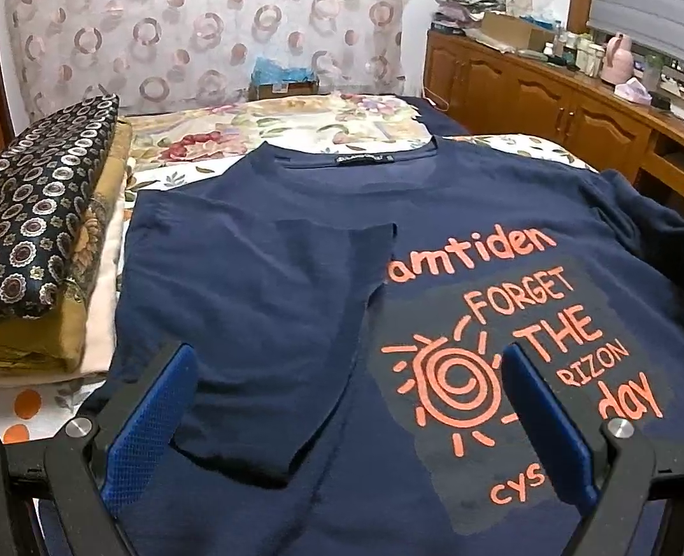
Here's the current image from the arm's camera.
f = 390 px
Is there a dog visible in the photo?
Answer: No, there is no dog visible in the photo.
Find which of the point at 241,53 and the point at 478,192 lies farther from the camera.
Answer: point at 241,53
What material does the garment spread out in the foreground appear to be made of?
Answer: It appears to be made of soft fabric, such as cotton.
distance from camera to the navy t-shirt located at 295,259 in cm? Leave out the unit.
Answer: 26.0
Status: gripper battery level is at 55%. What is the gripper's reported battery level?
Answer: The gripper's reported battery level is 55%.
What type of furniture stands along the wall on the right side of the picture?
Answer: A wooden cabinet
